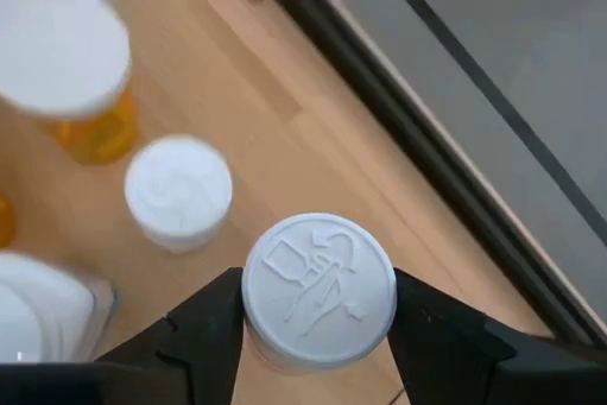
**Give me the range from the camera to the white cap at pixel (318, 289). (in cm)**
9.2

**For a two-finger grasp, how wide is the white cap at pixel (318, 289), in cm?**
3.8

